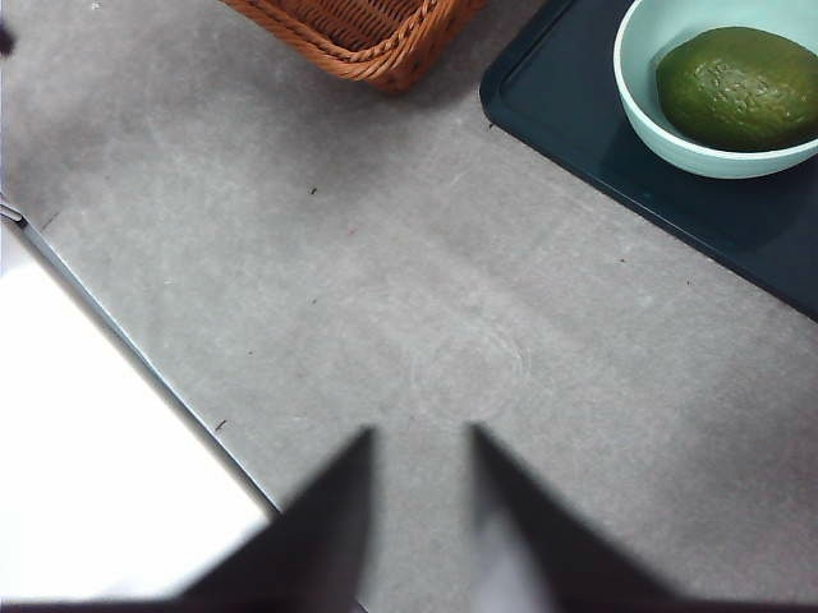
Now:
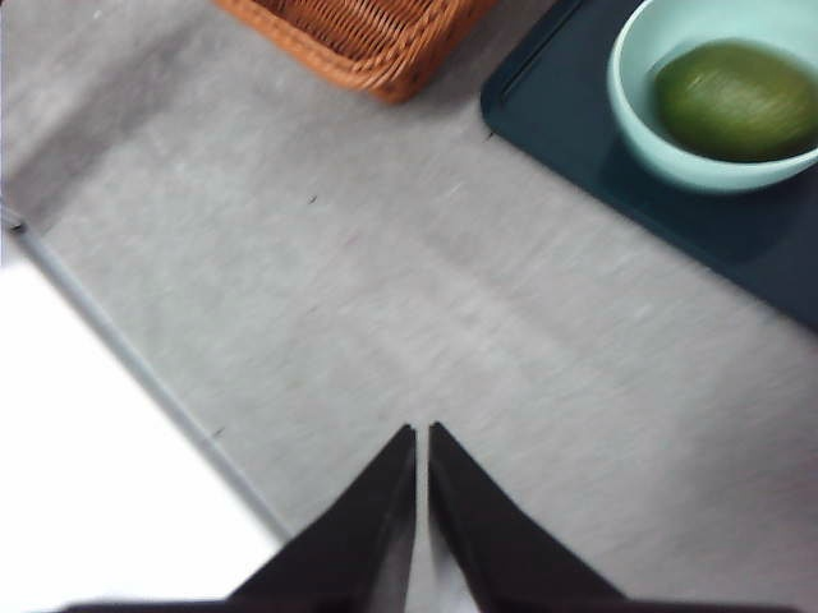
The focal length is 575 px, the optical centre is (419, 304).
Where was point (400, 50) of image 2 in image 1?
[399, 39]
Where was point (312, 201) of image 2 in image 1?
[312, 192]
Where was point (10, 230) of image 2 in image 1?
[10, 224]
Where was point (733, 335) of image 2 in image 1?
[736, 324]
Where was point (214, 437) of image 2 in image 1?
[216, 429]
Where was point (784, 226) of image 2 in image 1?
[787, 215]
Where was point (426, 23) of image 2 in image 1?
[425, 12]
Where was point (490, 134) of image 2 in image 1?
[490, 125]
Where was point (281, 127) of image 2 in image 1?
[281, 118]
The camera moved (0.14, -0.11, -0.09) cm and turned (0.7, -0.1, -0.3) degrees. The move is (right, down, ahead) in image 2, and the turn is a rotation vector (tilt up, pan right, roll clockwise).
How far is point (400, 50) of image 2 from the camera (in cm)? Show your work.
In image 1: (399, 39)
Lens distortion: small
With the camera's turn undone = (399, 39) rotated by (-0.7, 0.1, 0.3) degrees = (401, 47)
Disparity in y = 47 - 50 = -3 px, too small to triangulate
Depth by eye ~ 32.3 cm
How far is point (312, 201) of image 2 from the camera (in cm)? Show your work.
In image 1: (312, 192)
Lens distortion: small
With the camera's turn undone = (312, 192) rotated by (-0.7, 0.1, 0.3) degrees = (314, 199)
Disparity in x = 314 - 312 = 2 px, too small to triangulate
Depth by eye ~ 38.2 cm
